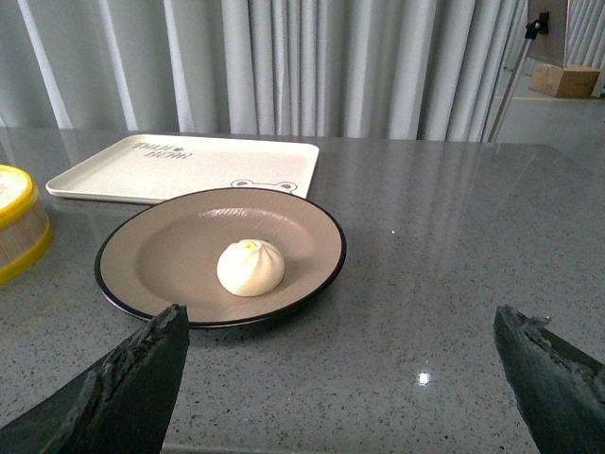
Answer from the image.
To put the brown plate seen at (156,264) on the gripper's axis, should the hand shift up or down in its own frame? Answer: down
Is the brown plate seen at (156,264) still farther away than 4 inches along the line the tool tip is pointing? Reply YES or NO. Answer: YES
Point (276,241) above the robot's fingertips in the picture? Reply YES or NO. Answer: YES
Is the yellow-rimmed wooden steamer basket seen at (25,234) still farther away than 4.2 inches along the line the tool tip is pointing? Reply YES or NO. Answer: YES
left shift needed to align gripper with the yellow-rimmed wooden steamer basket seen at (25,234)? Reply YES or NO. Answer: YES
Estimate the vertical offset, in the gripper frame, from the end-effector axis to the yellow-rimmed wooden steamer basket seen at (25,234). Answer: down by 4.9 inches
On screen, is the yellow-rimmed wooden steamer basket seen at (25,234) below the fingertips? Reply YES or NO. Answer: NO
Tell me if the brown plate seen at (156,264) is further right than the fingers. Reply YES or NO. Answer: NO
